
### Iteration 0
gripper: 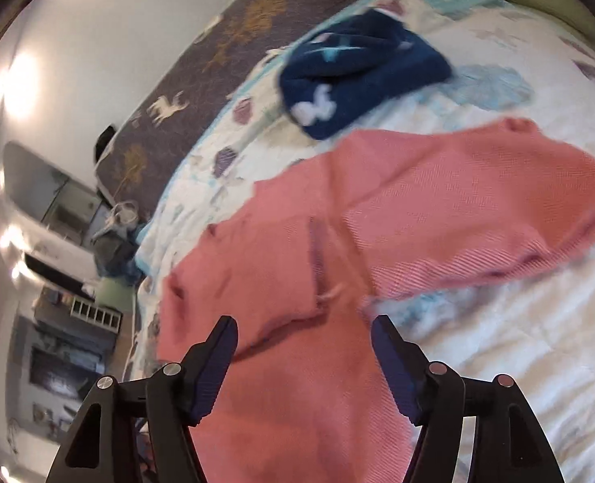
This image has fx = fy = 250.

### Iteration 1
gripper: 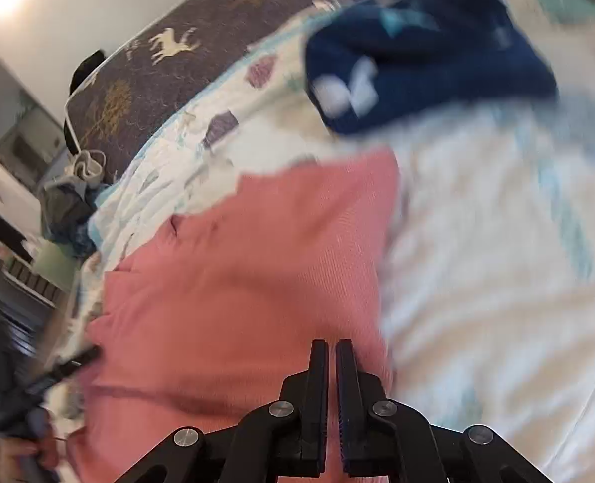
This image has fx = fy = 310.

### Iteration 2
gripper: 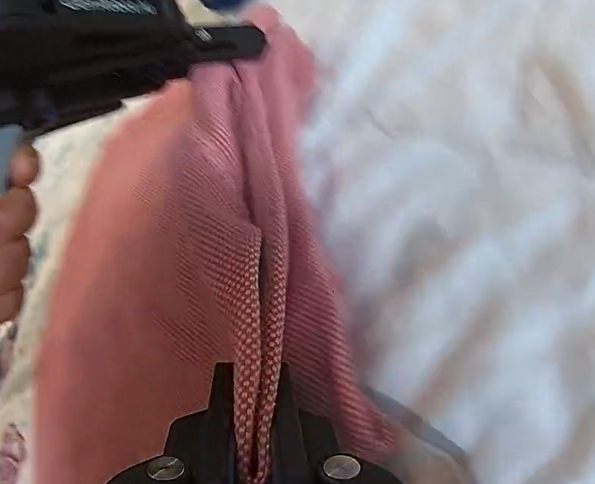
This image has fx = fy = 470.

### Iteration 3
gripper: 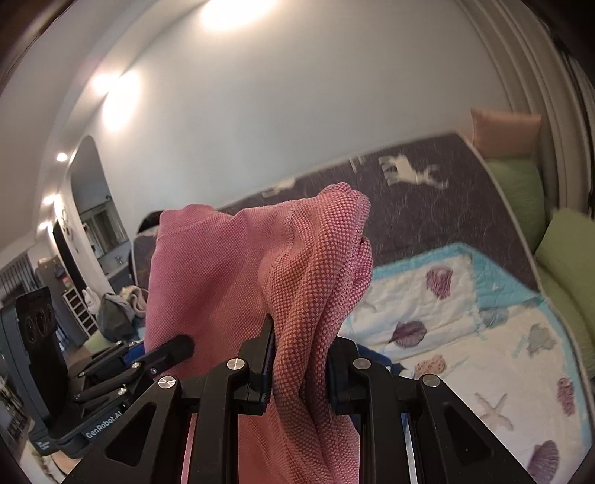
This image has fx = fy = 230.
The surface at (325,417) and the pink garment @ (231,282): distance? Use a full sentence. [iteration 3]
distance from the surface at (325,417) to the pink garment @ (231,282) is roughly 126 millimetres
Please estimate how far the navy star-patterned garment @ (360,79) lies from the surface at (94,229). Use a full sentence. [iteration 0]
From the navy star-patterned garment @ (360,79) to the surface at (94,229) it is 3915 millimetres.
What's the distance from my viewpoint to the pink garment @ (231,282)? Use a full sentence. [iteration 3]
Looking through the camera, the pink garment @ (231,282) is about 177 millimetres away.
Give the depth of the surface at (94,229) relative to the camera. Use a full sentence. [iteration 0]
The surface at (94,229) is at a depth of 2747 millimetres.
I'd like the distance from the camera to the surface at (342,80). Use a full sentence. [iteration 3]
The distance between the lens and the surface at (342,80) is 790 millimetres.
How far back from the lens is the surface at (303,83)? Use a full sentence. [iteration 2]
Looking through the camera, the surface at (303,83) is about 225 millimetres away.
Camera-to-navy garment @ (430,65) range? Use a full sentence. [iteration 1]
The camera depth at the navy garment @ (430,65) is 185 millimetres.
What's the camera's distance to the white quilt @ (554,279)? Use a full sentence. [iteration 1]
The white quilt @ (554,279) lies at roughly 98 millimetres from the camera.
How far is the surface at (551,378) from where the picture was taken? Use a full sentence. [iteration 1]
The camera sees the surface at (551,378) at a depth of 77 millimetres.
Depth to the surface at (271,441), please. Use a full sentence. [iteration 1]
Seen from the camera, the surface at (271,441) lies at a depth of 63 millimetres.
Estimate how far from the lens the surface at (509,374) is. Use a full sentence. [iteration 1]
The surface at (509,374) appears at a camera distance of 89 millimetres.
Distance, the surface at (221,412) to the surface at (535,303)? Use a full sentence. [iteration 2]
The vector from the surface at (221,412) to the surface at (535,303) has a length of 84 millimetres.
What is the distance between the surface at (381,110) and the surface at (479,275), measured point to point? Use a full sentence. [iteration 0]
The actual distance between the surface at (381,110) and the surface at (479,275) is close to 207 millimetres.
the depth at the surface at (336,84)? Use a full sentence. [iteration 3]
The surface at (336,84) is at a depth of 807 millimetres.
